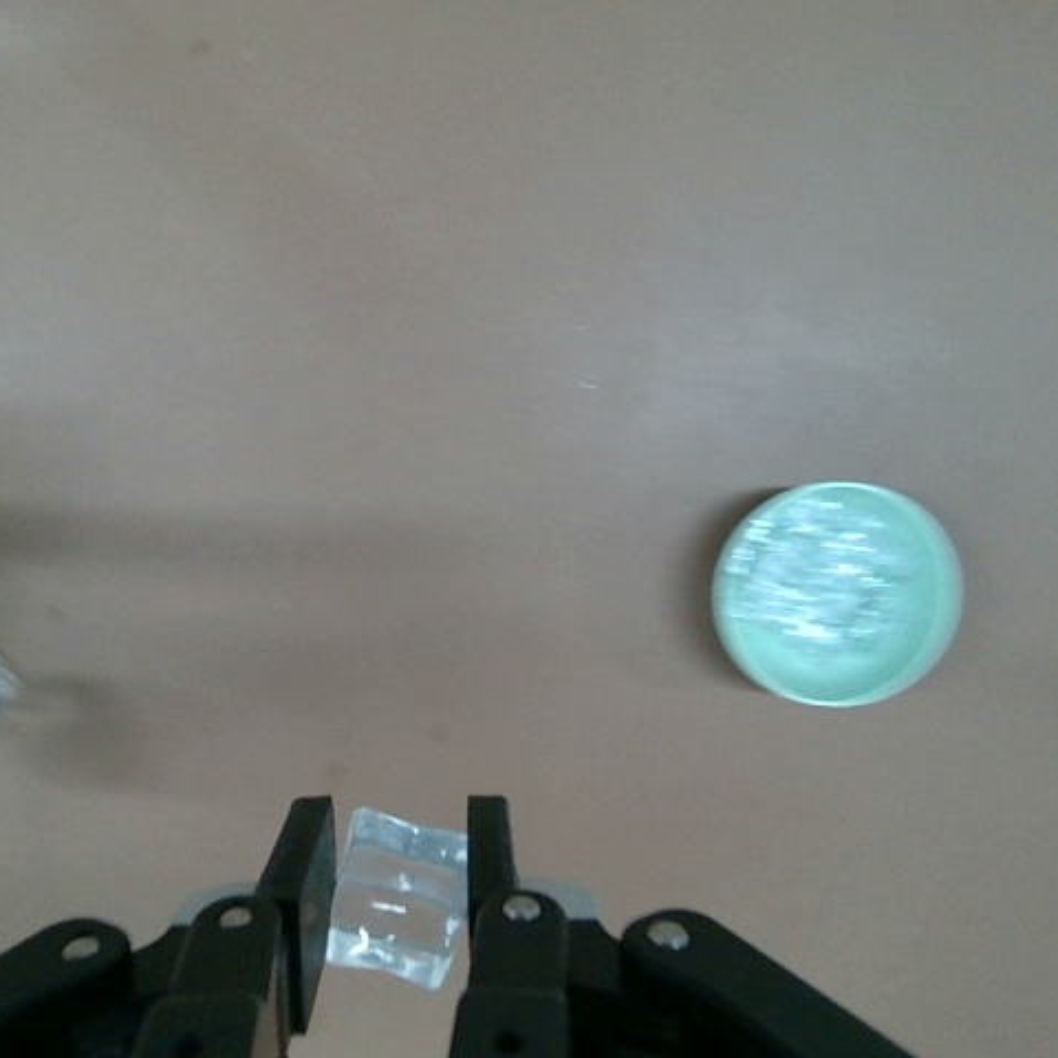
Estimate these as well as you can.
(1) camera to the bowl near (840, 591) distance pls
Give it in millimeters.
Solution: 525 millimeters
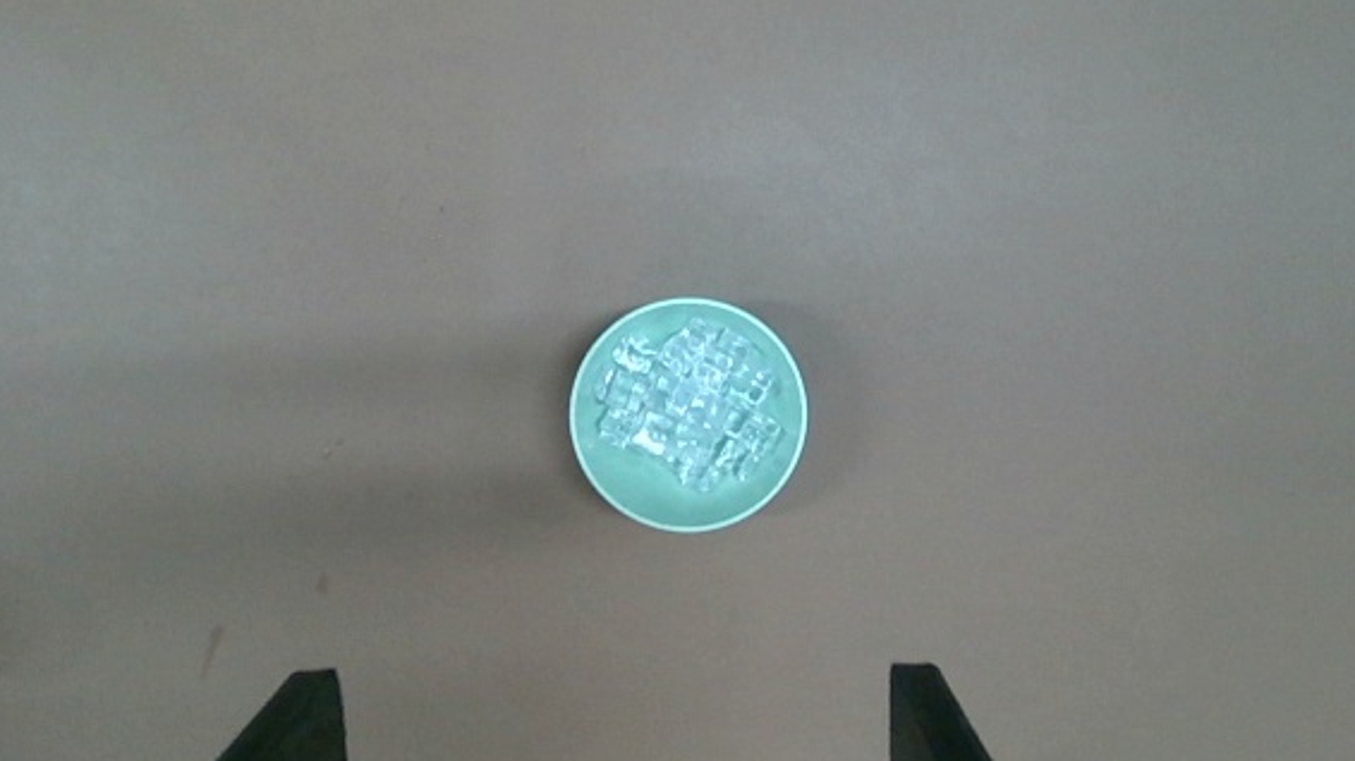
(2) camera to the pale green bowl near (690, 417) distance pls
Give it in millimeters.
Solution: 552 millimeters
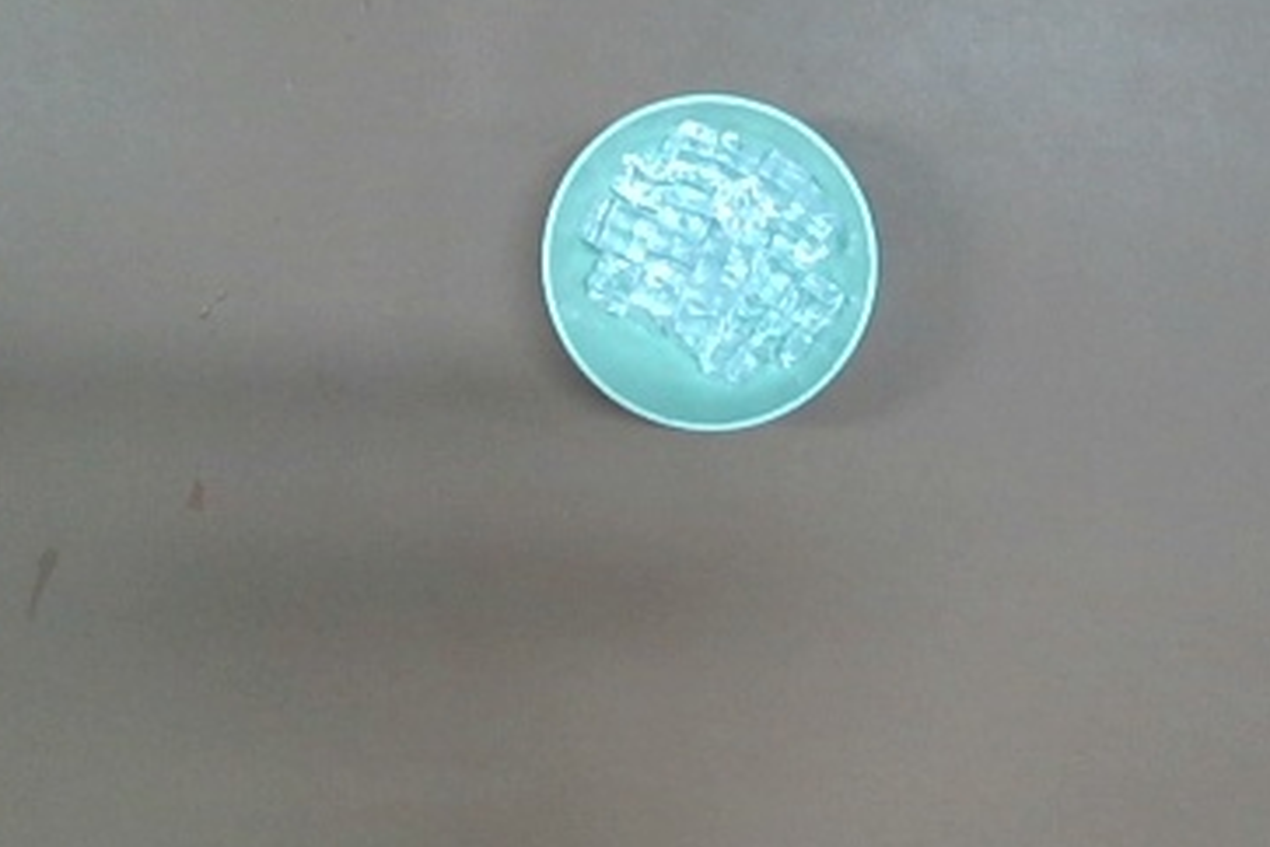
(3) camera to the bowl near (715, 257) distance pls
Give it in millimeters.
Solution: 568 millimeters
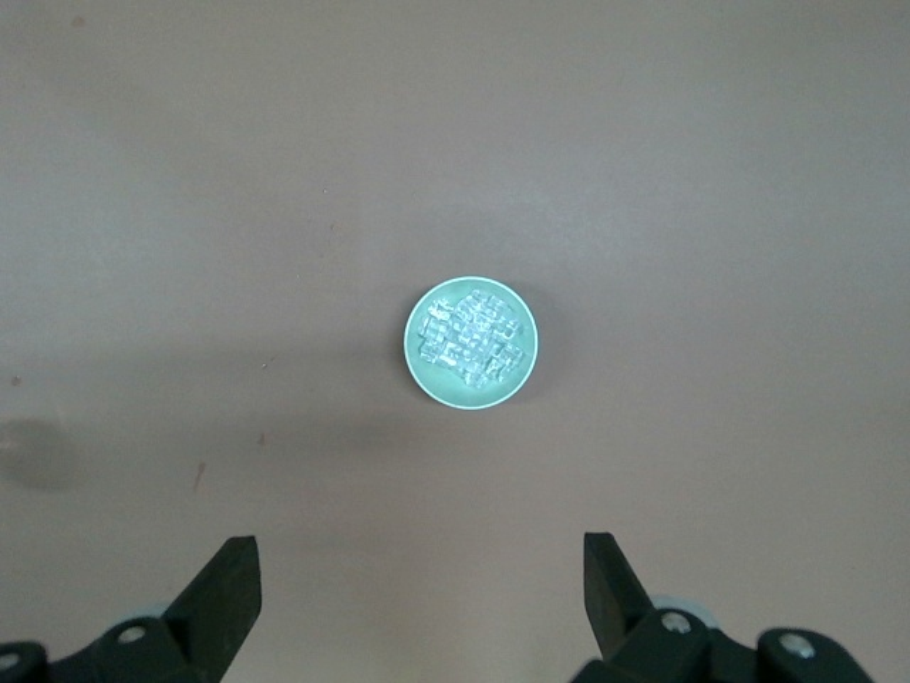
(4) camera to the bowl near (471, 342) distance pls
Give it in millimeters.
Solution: 580 millimeters
